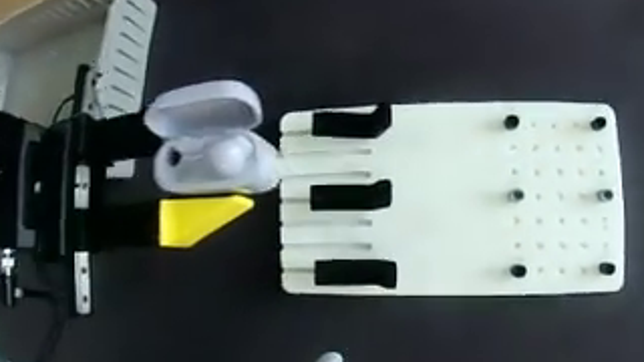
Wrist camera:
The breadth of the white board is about 15.8cm.
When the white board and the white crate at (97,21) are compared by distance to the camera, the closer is the white board.
